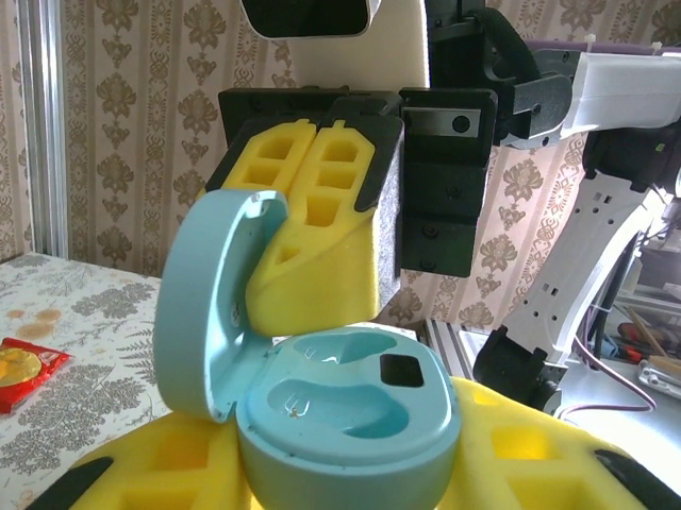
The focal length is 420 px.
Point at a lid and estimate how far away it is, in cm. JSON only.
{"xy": [204, 369], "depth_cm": 6.5}
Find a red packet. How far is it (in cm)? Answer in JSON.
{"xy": [27, 363], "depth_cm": 45.5}
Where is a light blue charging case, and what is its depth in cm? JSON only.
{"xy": [348, 420], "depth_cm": 7.0}
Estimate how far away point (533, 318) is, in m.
0.431
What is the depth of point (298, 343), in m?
0.093
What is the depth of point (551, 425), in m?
0.069
